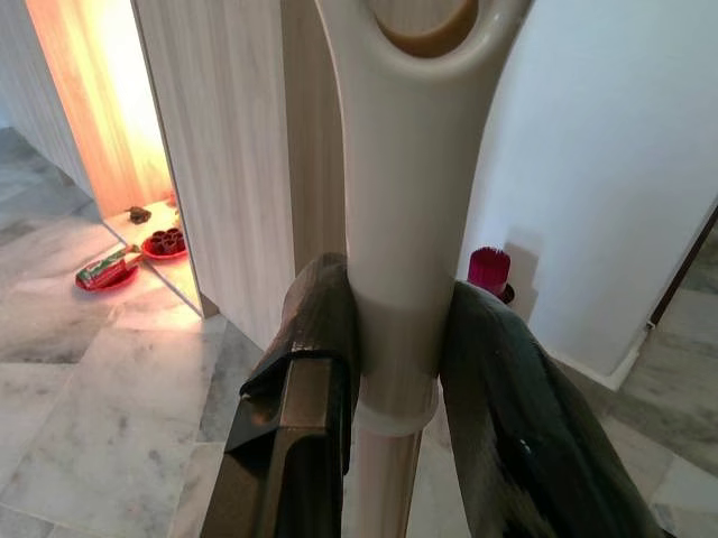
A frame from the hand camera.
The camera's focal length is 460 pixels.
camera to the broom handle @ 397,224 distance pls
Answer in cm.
7.2 cm
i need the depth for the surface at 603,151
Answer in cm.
78.4 cm
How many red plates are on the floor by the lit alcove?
Two
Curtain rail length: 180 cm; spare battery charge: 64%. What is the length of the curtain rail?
The curtain rail is 180 cm long.
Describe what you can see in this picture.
Your dark gripper fingers are holding a cream-coloured handle upright over a tiled floor, with wood-grain panels, a white wall, a lit alcove with red plates, and a dark pink bristly object in the background.
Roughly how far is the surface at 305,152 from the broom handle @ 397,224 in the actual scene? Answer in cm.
61.2 cm
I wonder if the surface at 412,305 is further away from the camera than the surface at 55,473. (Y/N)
N
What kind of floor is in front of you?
Grey and white marble-look tiles
